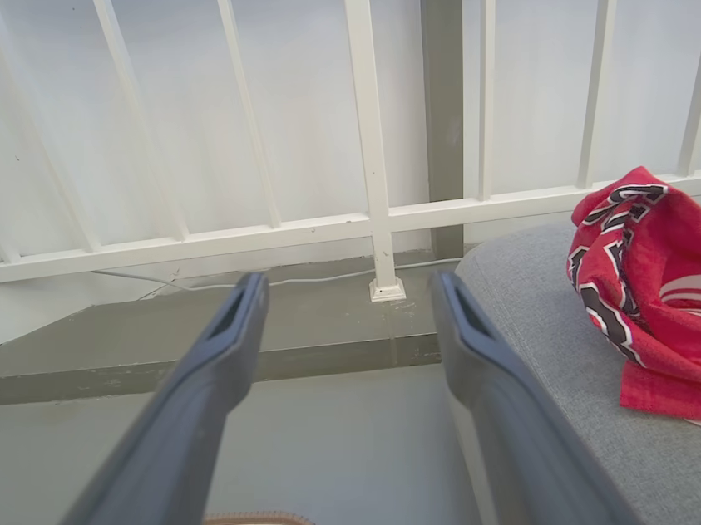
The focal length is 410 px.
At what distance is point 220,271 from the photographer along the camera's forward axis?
1120mm

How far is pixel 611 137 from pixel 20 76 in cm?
124.5

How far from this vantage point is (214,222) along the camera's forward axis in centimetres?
106.1

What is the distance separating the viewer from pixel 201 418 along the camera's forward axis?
6.8 centimetres

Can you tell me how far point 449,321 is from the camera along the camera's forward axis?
0.092 meters

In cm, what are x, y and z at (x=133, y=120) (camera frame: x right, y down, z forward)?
(-38.5, -25.2, 69.1)

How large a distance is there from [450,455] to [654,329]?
441 mm

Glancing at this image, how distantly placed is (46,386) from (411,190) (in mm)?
922

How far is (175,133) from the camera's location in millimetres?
948

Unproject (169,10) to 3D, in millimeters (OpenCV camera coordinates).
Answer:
(-385, -537, 821)

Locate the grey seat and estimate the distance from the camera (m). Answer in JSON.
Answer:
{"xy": [676, 469], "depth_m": 0.218}

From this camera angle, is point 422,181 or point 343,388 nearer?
point 343,388

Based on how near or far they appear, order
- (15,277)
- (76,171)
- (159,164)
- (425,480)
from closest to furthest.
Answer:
(425,480), (159,164), (15,277), (76,171)

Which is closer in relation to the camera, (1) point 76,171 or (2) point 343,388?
(2) point 343,388

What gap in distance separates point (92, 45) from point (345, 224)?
2.257 feet

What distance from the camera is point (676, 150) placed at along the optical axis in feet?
3.278

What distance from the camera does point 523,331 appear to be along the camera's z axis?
36.6 cm

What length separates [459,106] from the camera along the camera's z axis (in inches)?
34.63
